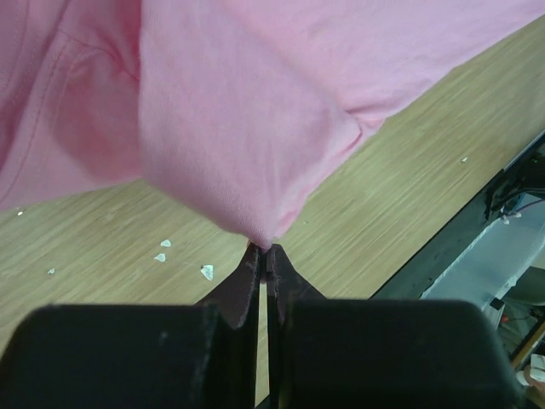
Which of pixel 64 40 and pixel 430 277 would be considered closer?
pixel 64 40

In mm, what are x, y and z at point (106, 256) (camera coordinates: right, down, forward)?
(-97, 29, 193)

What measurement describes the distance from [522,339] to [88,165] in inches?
125.95

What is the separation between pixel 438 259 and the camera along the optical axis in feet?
1.647

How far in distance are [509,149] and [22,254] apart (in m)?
0.584

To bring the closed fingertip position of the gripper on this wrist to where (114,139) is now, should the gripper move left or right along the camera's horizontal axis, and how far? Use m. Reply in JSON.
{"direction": "left", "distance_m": 0.076}

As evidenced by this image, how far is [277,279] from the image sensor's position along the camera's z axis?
3.82 inches

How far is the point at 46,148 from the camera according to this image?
0.499ft

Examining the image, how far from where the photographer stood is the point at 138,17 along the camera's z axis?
0.490 feet

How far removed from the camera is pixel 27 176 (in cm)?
15.3

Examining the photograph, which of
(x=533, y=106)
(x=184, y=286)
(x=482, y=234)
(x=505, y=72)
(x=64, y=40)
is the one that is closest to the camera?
(x=64, y=40)

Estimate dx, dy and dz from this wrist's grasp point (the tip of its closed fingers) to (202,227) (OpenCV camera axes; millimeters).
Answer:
(-44, -4, 74)

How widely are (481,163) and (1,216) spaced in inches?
20.06

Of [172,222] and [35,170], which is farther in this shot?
[172,222]

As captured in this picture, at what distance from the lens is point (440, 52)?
290 millimetres

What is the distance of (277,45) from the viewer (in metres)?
0.196

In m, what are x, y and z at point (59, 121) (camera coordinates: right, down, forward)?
(-0.097, -0.039, 0.150)

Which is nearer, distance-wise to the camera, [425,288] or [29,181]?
[29,181]

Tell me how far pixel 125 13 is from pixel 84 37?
21 millimetres

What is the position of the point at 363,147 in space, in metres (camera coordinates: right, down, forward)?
(0.077, -0.050, 0.286)

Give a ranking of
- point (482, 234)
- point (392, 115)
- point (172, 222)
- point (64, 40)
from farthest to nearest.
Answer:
point (482, 234), point (392, 115), point (172, 222), point (64, 40)

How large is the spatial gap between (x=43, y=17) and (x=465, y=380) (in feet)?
0.574

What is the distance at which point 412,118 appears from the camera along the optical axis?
309 mm

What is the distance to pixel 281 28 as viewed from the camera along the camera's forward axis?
0.193 metres

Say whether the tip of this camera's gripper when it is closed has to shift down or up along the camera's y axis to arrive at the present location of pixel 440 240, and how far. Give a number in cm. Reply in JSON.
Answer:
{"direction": "down", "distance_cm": 3.1}

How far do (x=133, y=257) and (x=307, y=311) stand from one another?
192 mm

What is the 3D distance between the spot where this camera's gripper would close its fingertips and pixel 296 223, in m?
0.131
